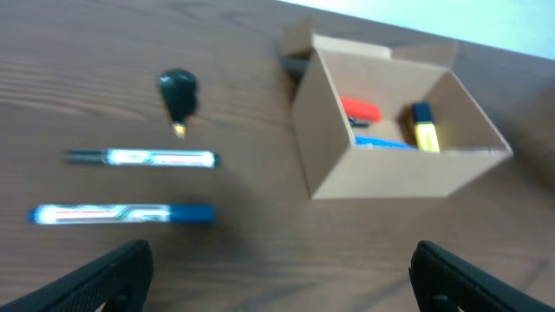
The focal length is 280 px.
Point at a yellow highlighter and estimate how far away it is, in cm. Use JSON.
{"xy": [425, 129], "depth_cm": 36.9}
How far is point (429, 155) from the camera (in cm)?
26.0
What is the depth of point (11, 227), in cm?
21.8
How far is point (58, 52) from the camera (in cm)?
33.4
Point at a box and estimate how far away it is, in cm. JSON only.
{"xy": [380, 74], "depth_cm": 35.0}
